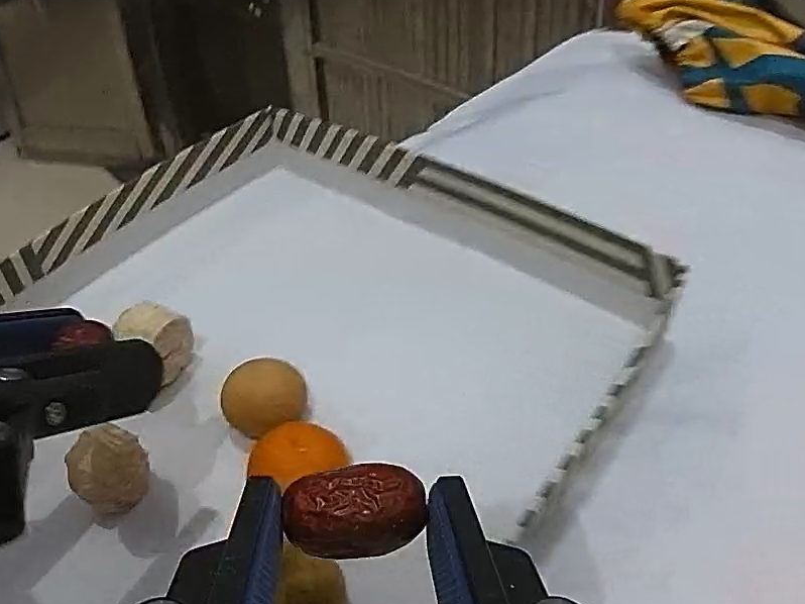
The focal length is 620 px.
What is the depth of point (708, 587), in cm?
15.6
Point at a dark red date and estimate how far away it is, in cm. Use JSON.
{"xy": [368, 508], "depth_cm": 11.6}
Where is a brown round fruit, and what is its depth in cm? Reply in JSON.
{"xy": [262, 395], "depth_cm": 19.5}
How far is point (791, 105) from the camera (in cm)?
34.3
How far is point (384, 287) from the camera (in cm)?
25.8
